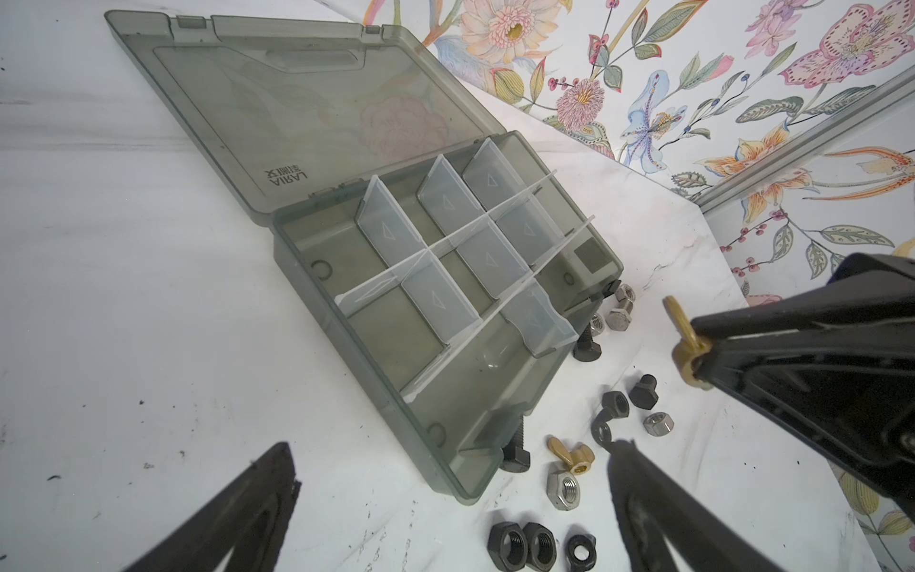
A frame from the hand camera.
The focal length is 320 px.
jaw tip to the silver bolt near (618,317) distance - 0.34 m
